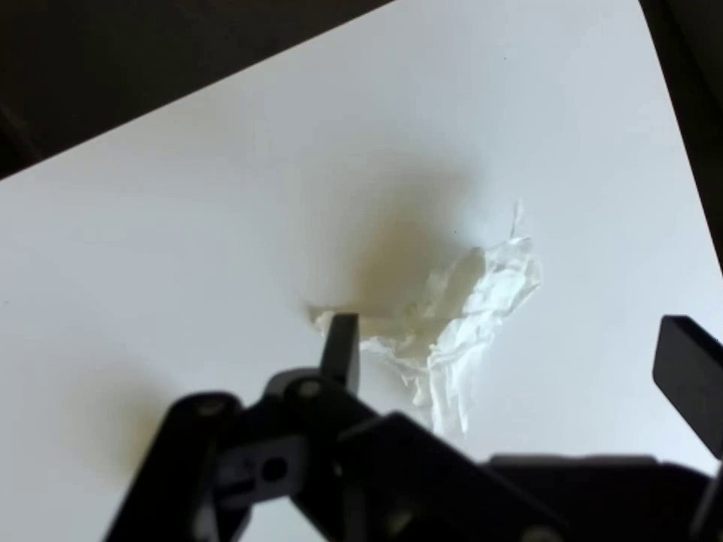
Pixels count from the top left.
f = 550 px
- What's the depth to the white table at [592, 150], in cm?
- Around 21.0 cm.
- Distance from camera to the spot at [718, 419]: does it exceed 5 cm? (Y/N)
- Y
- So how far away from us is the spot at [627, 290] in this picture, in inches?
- Looks like 9.0 in.
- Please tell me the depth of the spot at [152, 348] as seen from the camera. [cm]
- Maybe 23.5 cm.
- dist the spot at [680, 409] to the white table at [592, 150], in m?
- It's about 0.109 m.
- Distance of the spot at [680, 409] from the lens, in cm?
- It's roughly 14.0 cm from the lens.
